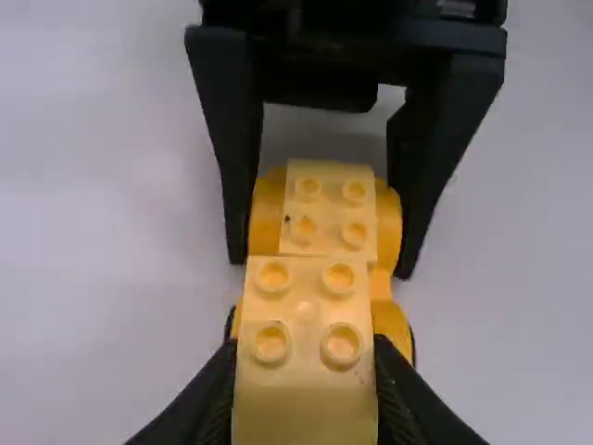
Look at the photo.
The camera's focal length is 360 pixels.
In this photo, does point (x=459, y=422) lie less than 13 centimetres from the point the shot was taken from?
yes
Point (x=185, y=349) or point (x=24, y=119): which one is nearer the camera?
point (x=185, y=349)
Point (x=218, y=396) — depth? Report lengths in cm. No need to be exact.
7
Estimate the camera's range to point (x=184, y=190). Report lengths in cm. No need to be exact.
17
Measure the straight-line distance from point (x=218, y=396) to point (x=184, y=190). Report lengths in cm. No need to be exact.
12
Work out how far point (x=31, y=327) is from the camera's viewpoint. Report lengths in cm. No need to be exact.
14
Could you tell me how far apart point (x=31, y=327) and point (x=185, y=349) really are? Report lengths in cm. No need to be exact.
6
what depth is point (x=248, y=157) at
Report lengths in cm. No need to be exact.
12
